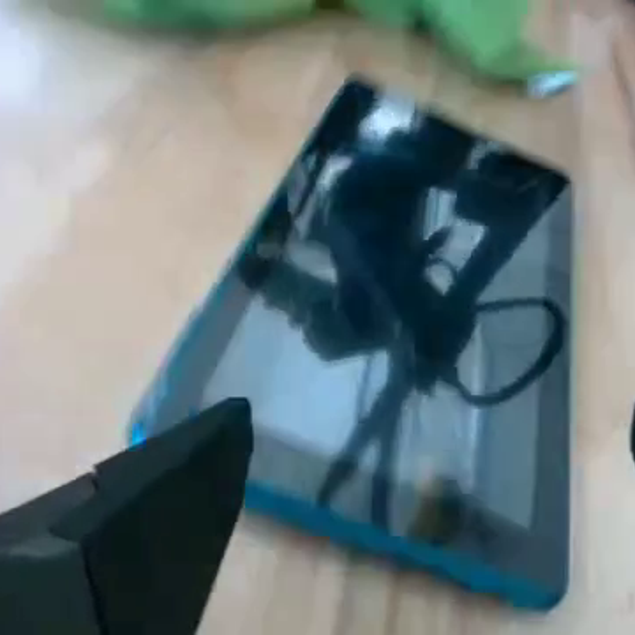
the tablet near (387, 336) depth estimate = 0.175 m
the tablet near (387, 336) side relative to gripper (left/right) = Left
